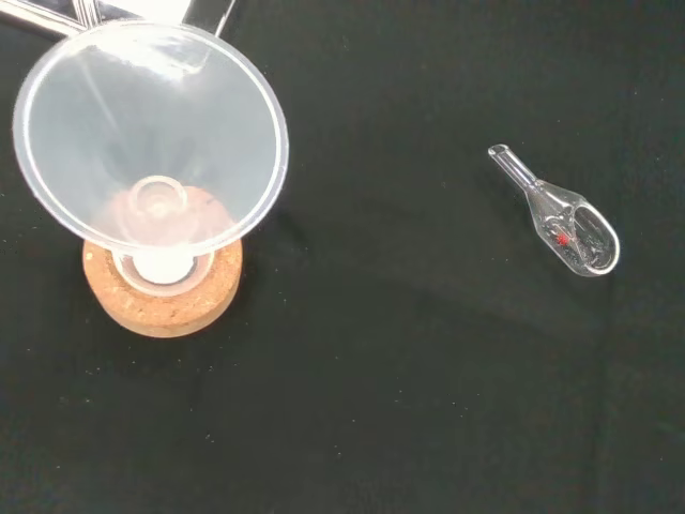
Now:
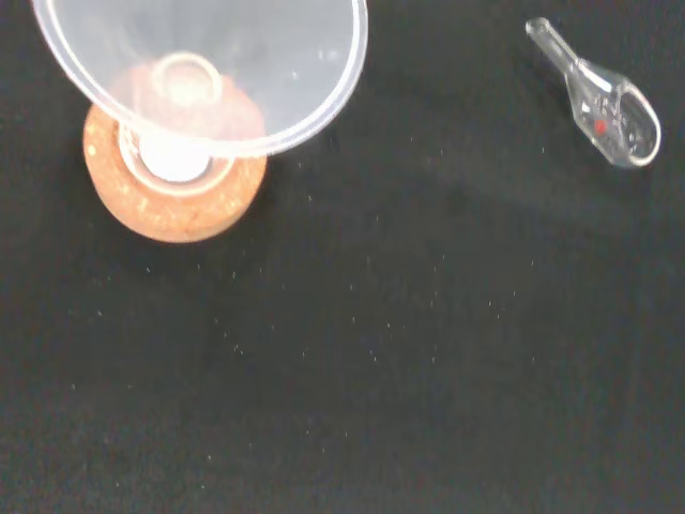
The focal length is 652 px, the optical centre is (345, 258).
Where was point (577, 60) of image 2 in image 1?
[535, 180]
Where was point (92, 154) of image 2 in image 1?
[89, 259]
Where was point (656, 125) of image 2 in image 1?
[614, 239]
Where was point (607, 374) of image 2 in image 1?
[572, 475]
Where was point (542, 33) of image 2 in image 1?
[503, 157]
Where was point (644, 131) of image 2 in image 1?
[603, 243]
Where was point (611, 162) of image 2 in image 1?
[574, 271]
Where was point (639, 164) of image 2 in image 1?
[600, 273]
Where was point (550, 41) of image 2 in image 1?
[511, 163]
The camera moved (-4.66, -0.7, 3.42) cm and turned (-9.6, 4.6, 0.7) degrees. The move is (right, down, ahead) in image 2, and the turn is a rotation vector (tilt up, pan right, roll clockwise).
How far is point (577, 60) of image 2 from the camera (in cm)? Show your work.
Same point in image 1: (535, 180)
Lens distortion: small
Without the rotation = (535, 180) rotated by (9.6, -4.6, -0.7) degrees = (483, 66)
Parallax in x = 483 − 577 = -94 px
Pixels from centre = 483 − 345 = 138 px
Depth = (focal length × move right − pixels from centre × move ahead) / parallax = (652 × (-4.66) − 138 × 3.42) / (-94) = (-3038.32 − 471.96) / (-94) = -3510.28 / (-94) = 37.3 cm
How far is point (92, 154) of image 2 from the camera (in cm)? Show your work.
Same point in image 1: (89, 259)
Lens distortion: small
Without the rotation = (89, 259) rotated by (9.6, -4.6, -0.7) degrees = (22, 150)
Parallax in x = 22 − 92 = -70 px
Pixels from centre = 22 − 345 = -323 px
Depth = (focal length × move right − pixels from centre × move ahead) / parallax = (652 × (-4.66) − (-323) × 3.42) / (-70) = (-3038.32 − (-1104.66)) / (-70) = -1933.66 / (-70) = 27.6 cm
